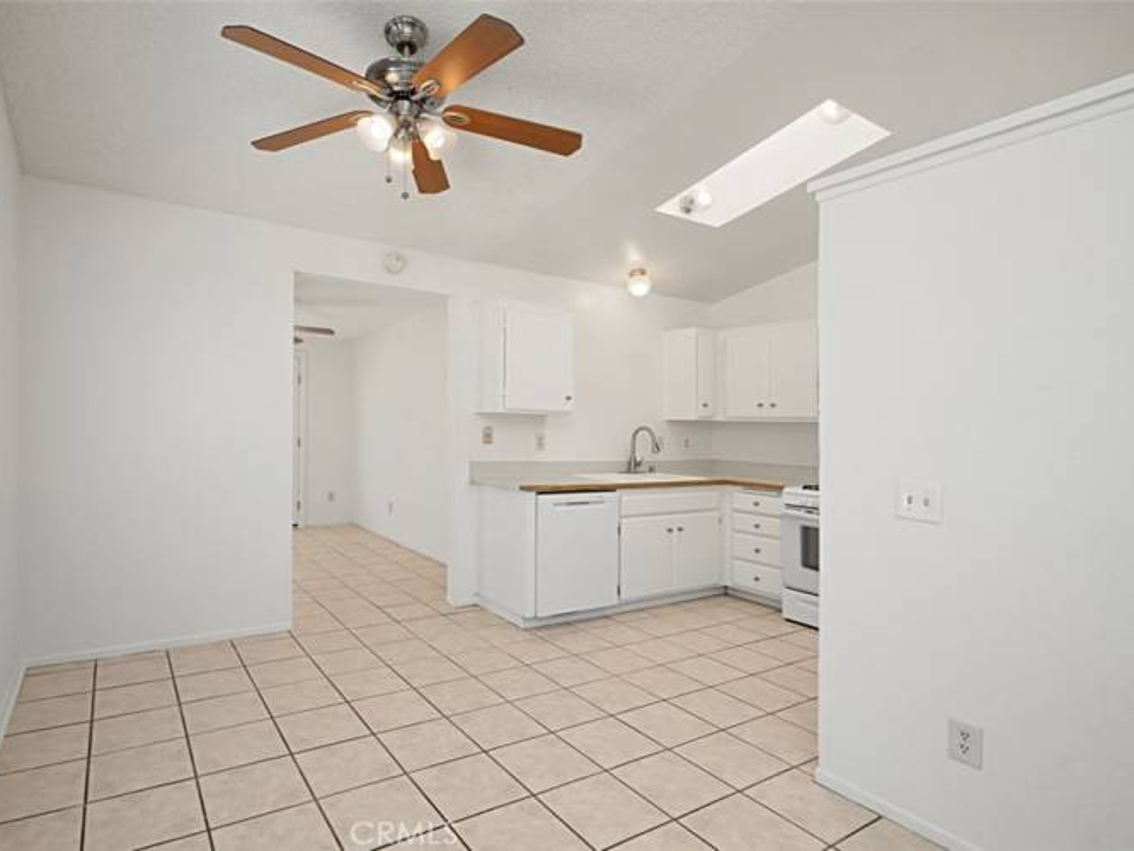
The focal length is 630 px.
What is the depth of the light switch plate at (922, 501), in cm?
193.0
